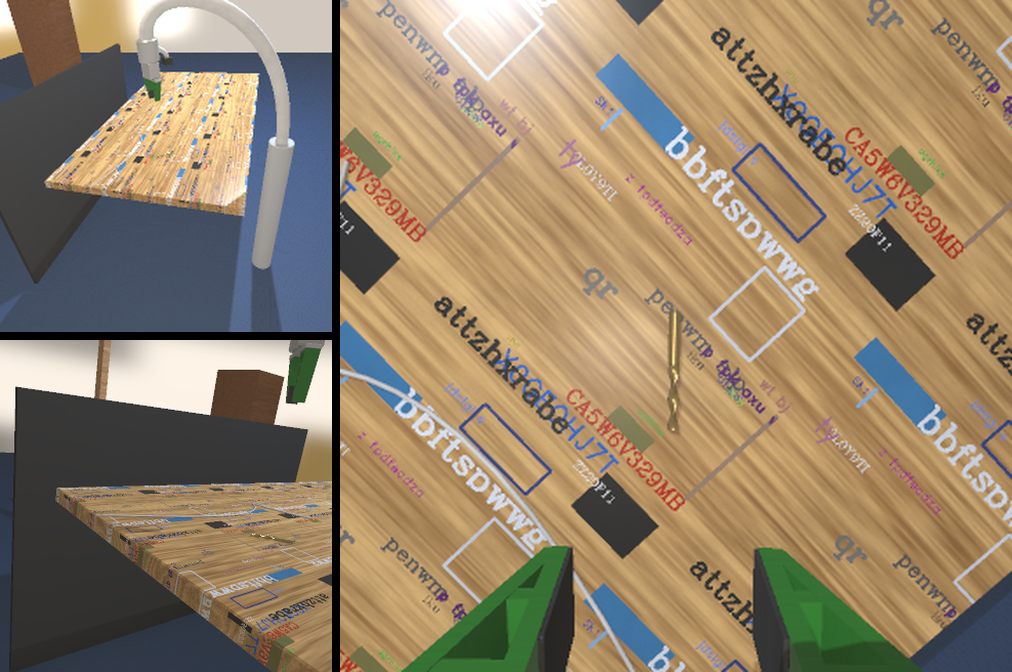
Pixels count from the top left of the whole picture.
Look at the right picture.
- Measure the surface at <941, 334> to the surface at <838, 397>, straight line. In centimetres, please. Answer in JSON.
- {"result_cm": 7.0}
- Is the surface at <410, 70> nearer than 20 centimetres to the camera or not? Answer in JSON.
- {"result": false}
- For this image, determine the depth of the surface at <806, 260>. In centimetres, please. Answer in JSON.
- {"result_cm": 32.3}
